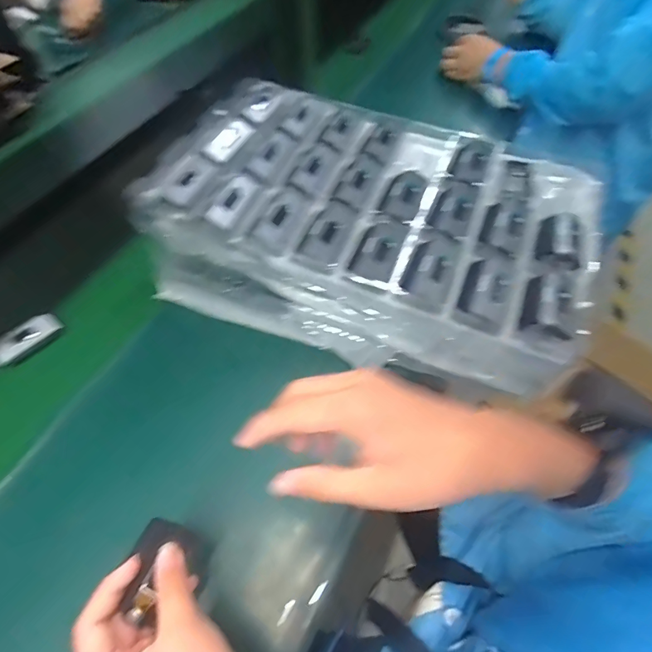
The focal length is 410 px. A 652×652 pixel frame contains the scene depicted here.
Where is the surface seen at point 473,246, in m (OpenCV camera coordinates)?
(0.160, -0.086, 0.438)

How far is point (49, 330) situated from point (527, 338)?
574 millimetres

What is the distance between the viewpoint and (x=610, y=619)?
254 millimetres

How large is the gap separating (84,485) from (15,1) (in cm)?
112.7

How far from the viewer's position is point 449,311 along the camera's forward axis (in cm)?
39.9

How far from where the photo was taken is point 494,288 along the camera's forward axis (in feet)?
1.320

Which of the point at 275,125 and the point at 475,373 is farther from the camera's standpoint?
the point at 275,125

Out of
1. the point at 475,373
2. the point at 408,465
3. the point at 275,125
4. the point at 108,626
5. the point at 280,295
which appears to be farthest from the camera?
the point at 275,125

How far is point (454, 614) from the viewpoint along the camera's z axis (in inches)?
18.63

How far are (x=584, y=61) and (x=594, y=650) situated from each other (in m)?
0.819

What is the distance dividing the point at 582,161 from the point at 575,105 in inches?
7.19

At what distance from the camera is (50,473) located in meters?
0.465

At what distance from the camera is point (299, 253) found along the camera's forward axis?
0.427 meters

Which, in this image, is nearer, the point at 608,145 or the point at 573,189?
the point at 573,189

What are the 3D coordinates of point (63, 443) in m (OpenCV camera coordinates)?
(-0.311, 0.140, 0.482)

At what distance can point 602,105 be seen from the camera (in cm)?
70.6

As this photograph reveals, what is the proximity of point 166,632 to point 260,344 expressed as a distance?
321 mm

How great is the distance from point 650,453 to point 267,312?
1.320 ft

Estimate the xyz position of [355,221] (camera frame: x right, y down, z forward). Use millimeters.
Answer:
(33, -117, 453)

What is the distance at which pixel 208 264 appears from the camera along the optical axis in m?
0.502

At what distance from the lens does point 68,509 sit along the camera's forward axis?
461 mm

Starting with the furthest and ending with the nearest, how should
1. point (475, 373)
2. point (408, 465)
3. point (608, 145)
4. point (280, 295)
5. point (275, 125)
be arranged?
1. point (608, 145)
2. point (275, 125)
3. point (280, 295)
4. point (475, 373)
5. point (408, 465)
